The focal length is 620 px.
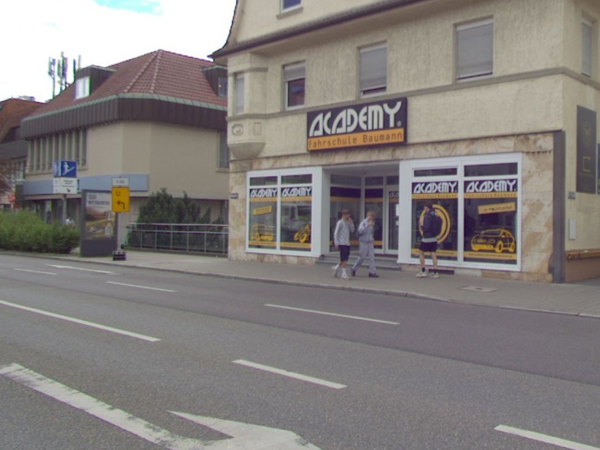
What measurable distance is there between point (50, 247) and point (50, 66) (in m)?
61.9

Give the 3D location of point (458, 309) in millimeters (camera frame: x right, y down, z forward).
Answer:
(2820, 1455, 10672)

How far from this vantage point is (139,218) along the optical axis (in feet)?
119

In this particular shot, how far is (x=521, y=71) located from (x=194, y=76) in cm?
2895

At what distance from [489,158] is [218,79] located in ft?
90.1

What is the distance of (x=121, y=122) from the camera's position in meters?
35.3

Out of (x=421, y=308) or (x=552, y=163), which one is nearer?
(x=421, y=308)

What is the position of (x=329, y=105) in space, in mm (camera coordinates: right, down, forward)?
(924, -3493, 18560)

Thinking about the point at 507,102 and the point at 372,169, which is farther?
the point at 372,169

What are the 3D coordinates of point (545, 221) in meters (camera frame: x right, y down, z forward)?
(5.57, -0.05, 13.36)

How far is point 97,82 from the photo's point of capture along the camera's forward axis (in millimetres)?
40876

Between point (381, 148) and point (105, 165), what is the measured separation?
24.0m

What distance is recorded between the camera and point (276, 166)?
2046 cm

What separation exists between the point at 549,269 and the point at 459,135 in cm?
399

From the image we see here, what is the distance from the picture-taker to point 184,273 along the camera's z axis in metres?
18.5

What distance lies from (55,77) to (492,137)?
78475 mm

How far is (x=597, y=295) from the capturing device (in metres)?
11.5

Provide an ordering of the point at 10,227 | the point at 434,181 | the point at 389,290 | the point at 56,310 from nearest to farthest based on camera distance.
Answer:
the point at 56,310, the point at 389,290, the point at 434,181, the point at 10,227

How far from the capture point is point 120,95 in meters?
35.9

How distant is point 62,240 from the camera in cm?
2648

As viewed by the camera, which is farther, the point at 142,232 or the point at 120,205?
the point at 142,232

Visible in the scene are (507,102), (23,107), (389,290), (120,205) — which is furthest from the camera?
(23,107)

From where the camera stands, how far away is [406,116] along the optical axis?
642 inches
